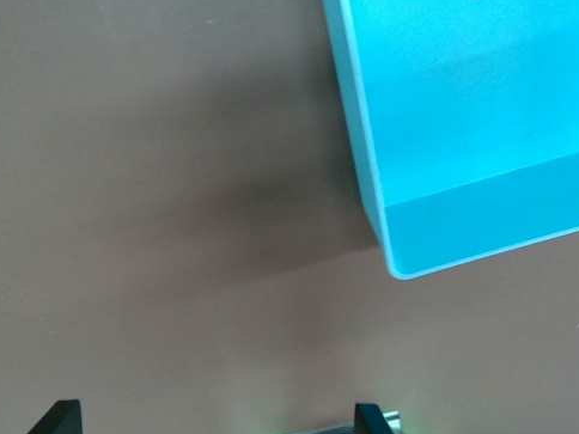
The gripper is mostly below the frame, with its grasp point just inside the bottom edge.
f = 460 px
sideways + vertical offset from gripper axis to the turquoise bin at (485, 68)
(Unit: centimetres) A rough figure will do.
20 cm to the right and 18 cm up
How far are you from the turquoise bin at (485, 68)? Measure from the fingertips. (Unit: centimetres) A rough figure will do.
35 cm
